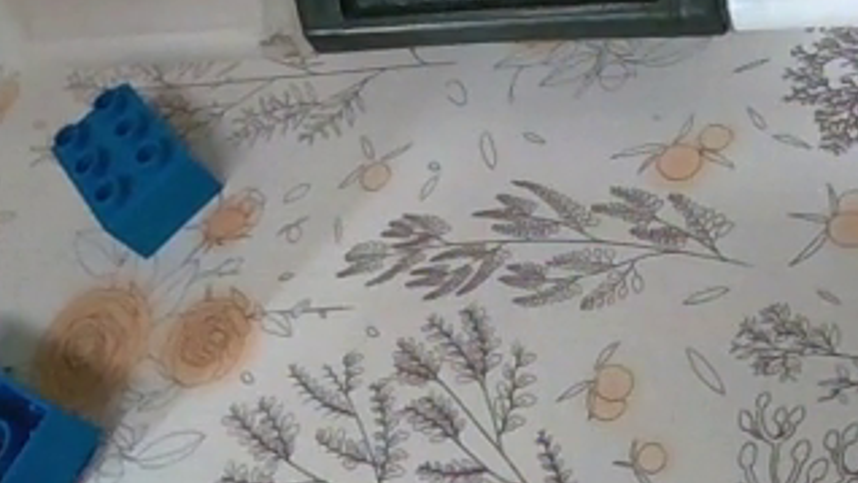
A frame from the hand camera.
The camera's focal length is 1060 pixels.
gripper opening for the square blue brick at [122, 157] (cm) = 3.1
est. distance the floral cloth at [621, 427] to the square blue brick at [122, 157] (cm) = 17.5
the floral cloth at [621, 427] distance from lens (cm) = 24.0
the square blue brick at [122, 157] depth estimate (cm) = 31.5
